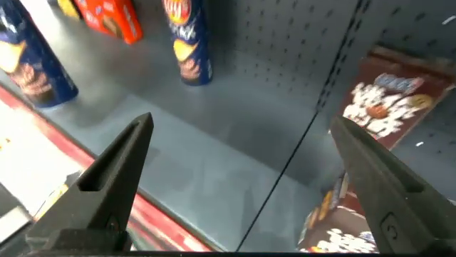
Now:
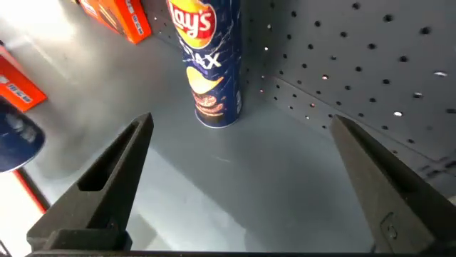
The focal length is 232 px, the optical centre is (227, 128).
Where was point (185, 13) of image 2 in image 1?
[172, 2]
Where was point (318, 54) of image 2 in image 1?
[253, 28]
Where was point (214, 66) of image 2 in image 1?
[191, 34]
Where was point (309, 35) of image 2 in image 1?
[245, 15]
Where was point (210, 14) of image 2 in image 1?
[187, 1]
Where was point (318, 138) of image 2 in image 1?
[264, 87]
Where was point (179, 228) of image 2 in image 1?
[175, 144]
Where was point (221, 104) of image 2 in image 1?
[198, 65]
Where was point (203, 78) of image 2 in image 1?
[185, 45]
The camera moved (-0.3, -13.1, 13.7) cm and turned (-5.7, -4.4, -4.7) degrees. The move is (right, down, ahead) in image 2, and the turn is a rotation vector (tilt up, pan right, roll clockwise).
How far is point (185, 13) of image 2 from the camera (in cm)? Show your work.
Same point in image 1: (172, 2)
Lens distortion: small
Without the rotation = (172, 2) rotated by (5.7, 4.4, 4.7) degrees = (200, -31)
Shift in y = -31 − 13 = -44 px
Pixels from centre = -31 − 128 = -159 px
Depth = (focal length × move down − pixels from centre × move ahead) ÷ shift = (232 × (-13.1) − (-159) × 13.7) ÷ (-44) = (-3039.2 − (-2178.3)) ÷ (-44) = -860.9 ÷ (-44) = 19.6 cm
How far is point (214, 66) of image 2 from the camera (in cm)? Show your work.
Same point in image 1: (191, 34)
Lens distortion: small
Without the rotation = (191, 34) rotated by (5.7, 4.4, 4.7) degrees = (217, 5)
Shift in y = 5 − 66 = -61 px
Pixels from centre = 5 − 128 = -123 px
Depth = (focal length × move down − pixels from centre × move ahead) ÷ shift = (232 × (-13.1) − (-123) × 13.7) ÷ (-61) = (-3039.2 − (-1685.1)) ÷ (-61) = -1354.1 ÷ (-61) = 22.2 cm
